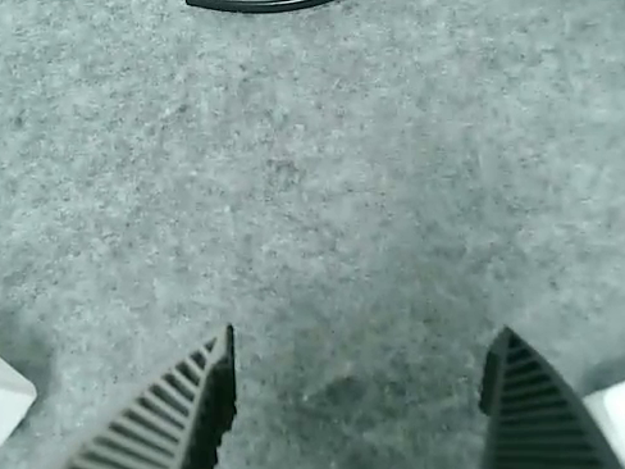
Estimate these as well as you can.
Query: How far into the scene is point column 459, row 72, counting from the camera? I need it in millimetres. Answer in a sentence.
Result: In this image, the depth of point column 459, row 72 is roughly 221 mm.
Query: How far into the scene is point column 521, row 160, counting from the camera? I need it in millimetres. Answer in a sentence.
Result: In this image, the depth of point column 521, row 160 is roughly 202 mm.
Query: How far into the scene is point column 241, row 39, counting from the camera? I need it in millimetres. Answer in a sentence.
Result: In this image, the depth of point column 241, row 39 is roughly 238 mm.
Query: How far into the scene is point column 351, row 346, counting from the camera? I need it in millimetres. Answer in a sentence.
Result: In this image, the depth of point column 351, row 346 is roughly 179 mm.
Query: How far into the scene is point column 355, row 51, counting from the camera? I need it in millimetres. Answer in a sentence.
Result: In this image, the depth of point column 355, row 51 is roughly 230 mm.
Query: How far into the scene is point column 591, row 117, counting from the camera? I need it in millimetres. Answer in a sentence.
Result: In this image, the depth of point column 591, row 117 is roughly 208 mm.
